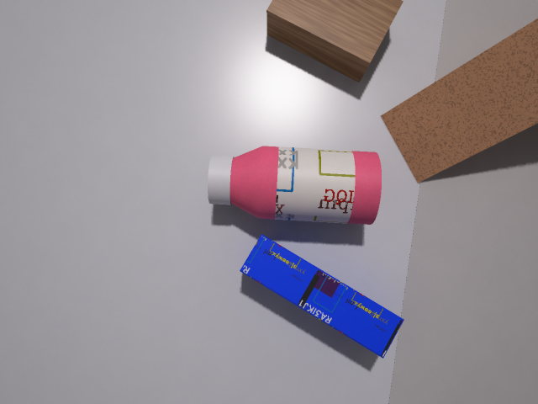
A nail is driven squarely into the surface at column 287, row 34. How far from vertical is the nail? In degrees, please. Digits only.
90
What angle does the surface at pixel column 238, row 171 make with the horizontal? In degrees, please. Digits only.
28
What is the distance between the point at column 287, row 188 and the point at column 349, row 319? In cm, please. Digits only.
8.2
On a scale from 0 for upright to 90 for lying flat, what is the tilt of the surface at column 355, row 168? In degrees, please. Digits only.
71
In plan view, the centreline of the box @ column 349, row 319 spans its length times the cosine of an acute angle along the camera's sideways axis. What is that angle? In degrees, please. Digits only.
31
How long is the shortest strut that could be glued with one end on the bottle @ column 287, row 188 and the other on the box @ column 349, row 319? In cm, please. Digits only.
1.0
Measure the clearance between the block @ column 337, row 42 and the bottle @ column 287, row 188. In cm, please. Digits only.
5.5
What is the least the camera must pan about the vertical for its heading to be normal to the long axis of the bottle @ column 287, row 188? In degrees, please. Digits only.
3
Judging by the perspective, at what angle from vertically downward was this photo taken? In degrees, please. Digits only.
7
